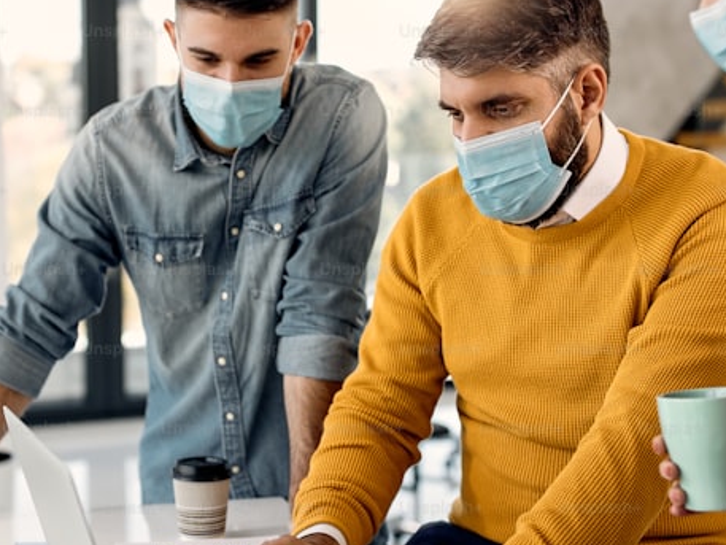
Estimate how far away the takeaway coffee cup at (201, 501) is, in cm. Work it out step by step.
Edge pixels: (201, 455), (201, 537)
Real size ≈ 11.8 cm
Apparent size = 537 − 455 = 82 px
Focal length ≈ 1320 px
Distance = focal length × real size / apparent size = 1320 × 11.8 / 82 = 190.0 cm
